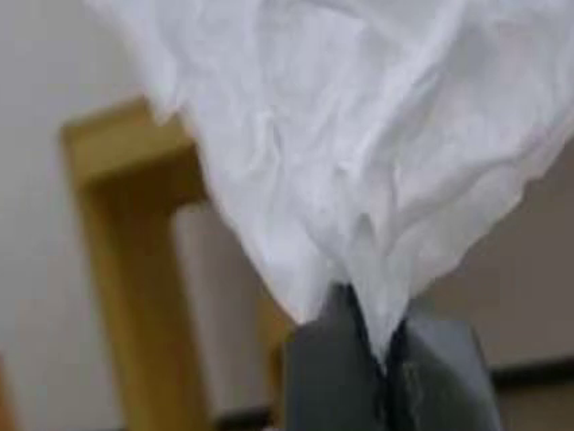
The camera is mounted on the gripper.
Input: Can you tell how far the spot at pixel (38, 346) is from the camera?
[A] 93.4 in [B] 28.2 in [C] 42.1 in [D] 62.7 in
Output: [A] 93.4 in
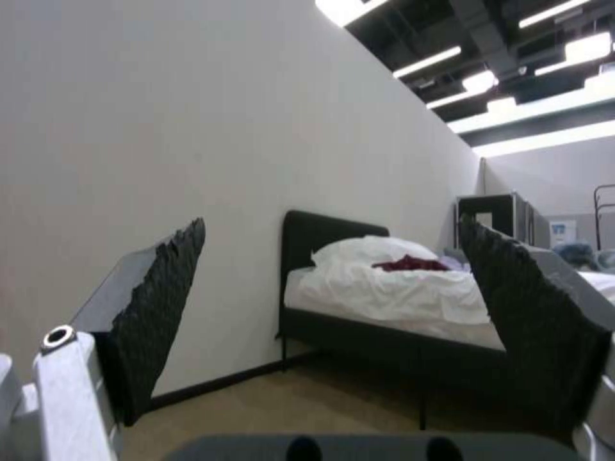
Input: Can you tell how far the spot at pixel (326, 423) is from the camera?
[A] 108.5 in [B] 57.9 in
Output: [B] 57.9 in
